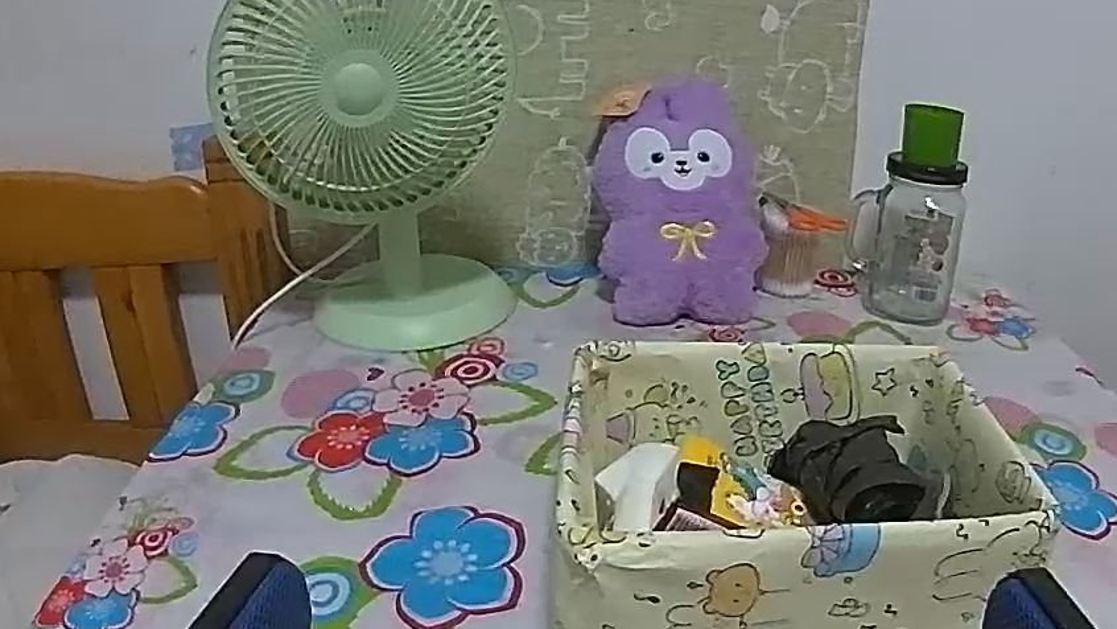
- If someone behind the camera can't find the purple plush, should I say check to the left or right of the green desk fan?
= right
- If this photo were flipped left-to-right, would the purple plush appear to the right or left of the green desk fan?
= left
